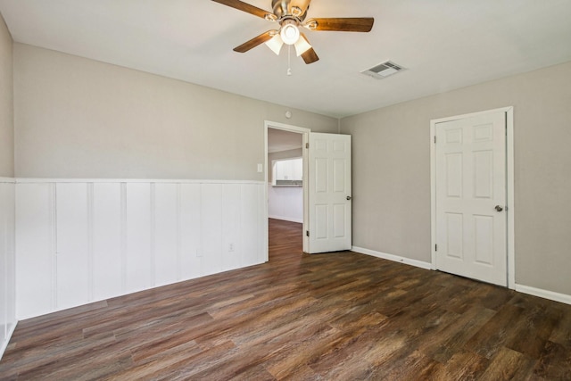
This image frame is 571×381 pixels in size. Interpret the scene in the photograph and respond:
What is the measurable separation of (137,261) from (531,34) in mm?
4228

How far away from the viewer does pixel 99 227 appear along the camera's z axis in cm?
264

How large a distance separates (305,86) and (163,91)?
170 cm

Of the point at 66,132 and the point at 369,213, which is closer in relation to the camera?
the point at 66,132

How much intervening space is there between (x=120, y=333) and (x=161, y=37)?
245 cm

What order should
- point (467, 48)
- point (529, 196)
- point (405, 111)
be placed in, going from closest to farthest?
point (467, 48)
point (529, 196)
point (405, 111)

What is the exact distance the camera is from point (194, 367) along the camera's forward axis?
66.1 inches

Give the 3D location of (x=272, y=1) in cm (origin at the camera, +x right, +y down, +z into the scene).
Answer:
(-9, -127, 177)

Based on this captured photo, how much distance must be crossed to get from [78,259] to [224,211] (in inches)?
62.1

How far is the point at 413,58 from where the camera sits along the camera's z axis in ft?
8.56

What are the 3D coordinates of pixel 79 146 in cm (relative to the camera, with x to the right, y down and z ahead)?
(-201, -43, 259)

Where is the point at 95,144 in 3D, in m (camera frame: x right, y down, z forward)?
(-1.91, -0.47, 2.66)

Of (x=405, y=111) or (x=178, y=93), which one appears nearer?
(x=178, y=93)

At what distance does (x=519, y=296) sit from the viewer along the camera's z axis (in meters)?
2.77

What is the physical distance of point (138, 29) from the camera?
7.09ft

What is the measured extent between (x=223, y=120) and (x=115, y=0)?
1810 millimetres

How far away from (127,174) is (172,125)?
761 millimetres

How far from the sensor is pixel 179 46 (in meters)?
2.43

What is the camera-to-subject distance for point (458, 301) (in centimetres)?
265

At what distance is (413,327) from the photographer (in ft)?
7.03

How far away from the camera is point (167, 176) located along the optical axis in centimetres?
310

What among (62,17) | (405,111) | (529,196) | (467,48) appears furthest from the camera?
(405,111)

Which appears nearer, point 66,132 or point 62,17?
point 62,17
